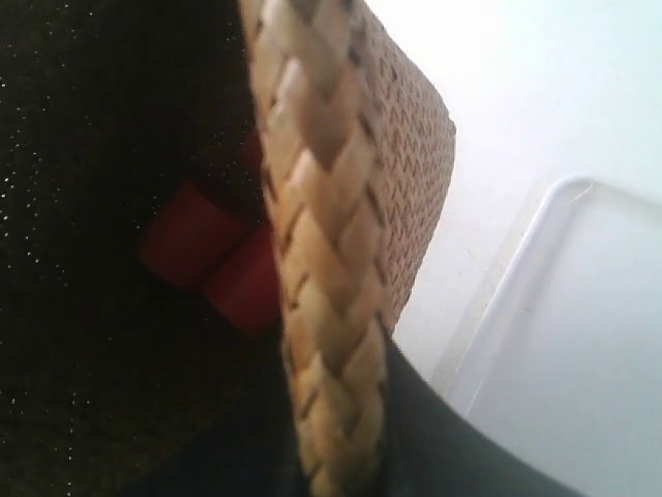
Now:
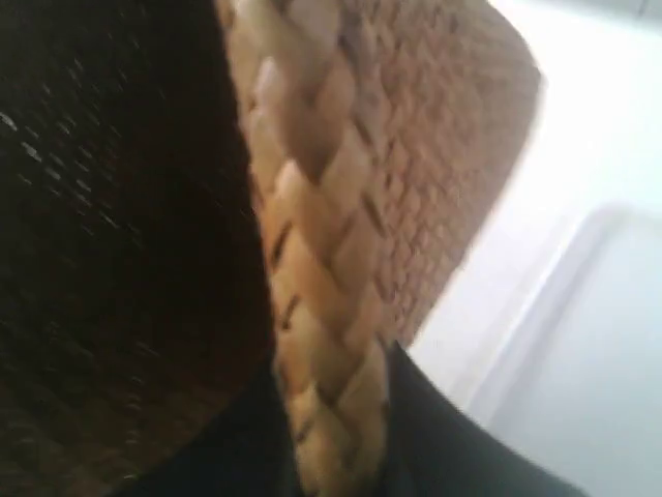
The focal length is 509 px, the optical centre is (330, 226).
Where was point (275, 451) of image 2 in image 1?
on the gripper
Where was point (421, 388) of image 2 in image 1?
on the gripper
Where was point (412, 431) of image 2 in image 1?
on the gripper
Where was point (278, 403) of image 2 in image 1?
on the gripper
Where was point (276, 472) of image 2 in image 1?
on the gripper
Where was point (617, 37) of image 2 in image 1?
out of view
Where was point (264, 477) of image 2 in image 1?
on the gripper
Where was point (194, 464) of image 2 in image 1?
on the gripper
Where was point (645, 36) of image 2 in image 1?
out of view
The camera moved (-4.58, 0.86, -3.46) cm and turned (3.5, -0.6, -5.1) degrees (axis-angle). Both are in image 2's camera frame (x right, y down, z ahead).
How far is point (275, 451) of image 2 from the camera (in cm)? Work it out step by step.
In image 1: it moves with the camera, so can't triangulate
Estimated depth: about 6.7 cm
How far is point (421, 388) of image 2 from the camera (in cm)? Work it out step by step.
In image 1: it moves with the camera, so can't triangulate
Estimated depth: about 8.3 cm
